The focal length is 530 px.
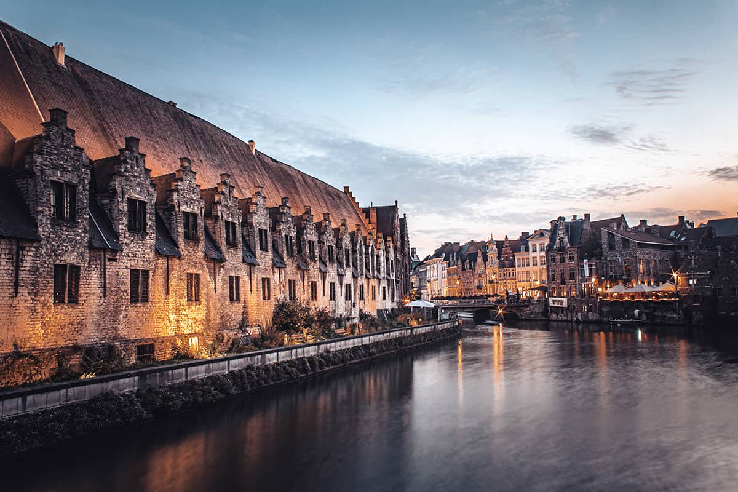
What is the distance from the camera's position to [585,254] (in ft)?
249

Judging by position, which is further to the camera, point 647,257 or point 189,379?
point 647,257

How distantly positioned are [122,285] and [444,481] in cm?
1405

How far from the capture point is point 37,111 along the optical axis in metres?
21.8

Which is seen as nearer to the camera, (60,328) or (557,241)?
(60,328)

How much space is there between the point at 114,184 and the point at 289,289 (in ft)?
48.4

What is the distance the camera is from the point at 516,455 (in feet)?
51.7

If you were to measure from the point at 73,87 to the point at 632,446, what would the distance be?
90.1 feet

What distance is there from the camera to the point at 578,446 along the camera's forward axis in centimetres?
1647

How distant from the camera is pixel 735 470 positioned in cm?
1416

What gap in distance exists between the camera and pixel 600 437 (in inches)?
686

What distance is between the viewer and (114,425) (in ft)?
53.4

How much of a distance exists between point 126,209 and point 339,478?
44.3 feet

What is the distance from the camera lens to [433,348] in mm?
44656

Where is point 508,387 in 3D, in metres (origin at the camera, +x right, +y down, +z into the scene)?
(6.97, 7.09, 26.66)

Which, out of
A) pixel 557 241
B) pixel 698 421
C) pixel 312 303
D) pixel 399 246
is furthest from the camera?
pixel 557 241

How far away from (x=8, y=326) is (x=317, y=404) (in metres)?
11.2

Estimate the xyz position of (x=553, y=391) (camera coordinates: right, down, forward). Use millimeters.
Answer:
(8819, 6940, 25422)

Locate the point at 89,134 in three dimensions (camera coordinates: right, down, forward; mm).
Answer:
(-12682, -5037, 24172)

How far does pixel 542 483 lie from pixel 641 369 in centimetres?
2142

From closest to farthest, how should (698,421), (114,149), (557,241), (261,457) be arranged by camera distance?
(261,457) < (698,421) < (114,149) < (557,241)

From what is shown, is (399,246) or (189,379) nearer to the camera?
(189,379)

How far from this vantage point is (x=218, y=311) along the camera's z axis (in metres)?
26.1
